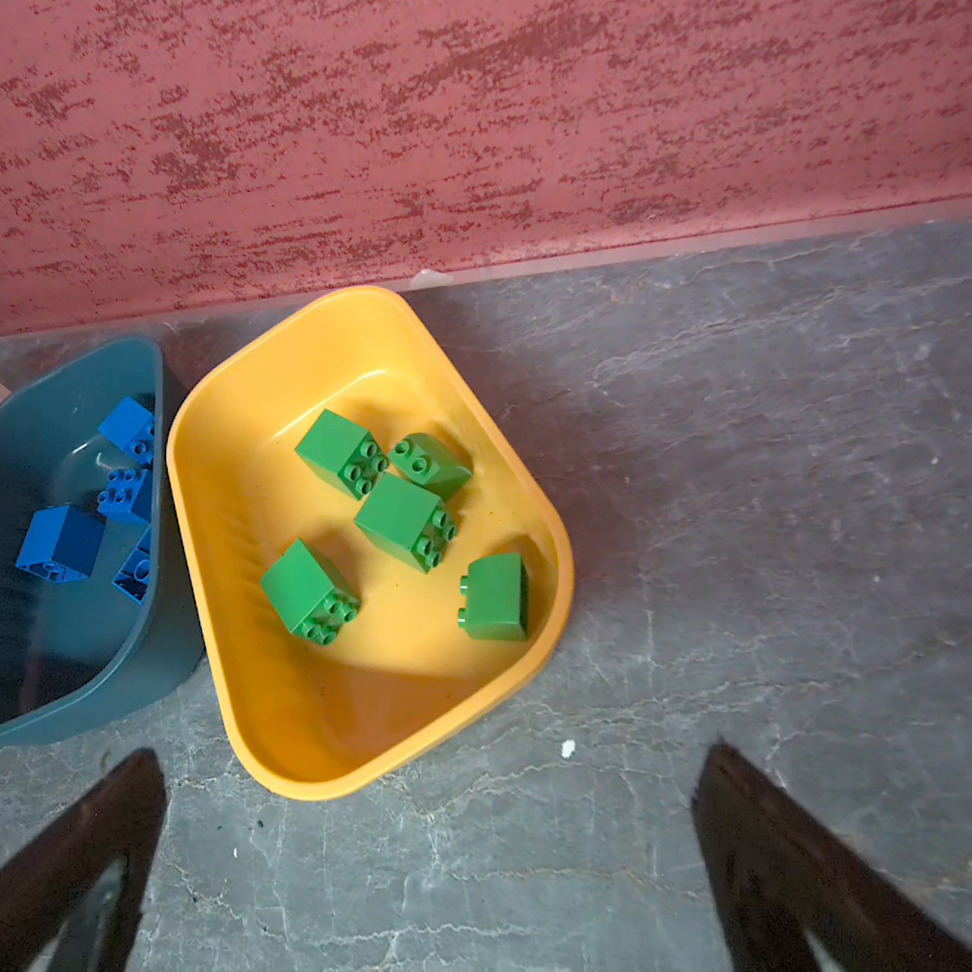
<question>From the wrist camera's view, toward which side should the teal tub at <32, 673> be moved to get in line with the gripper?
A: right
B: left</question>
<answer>A: right</answer>
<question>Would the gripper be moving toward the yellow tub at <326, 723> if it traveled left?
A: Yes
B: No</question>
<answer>A: Yes</answer>
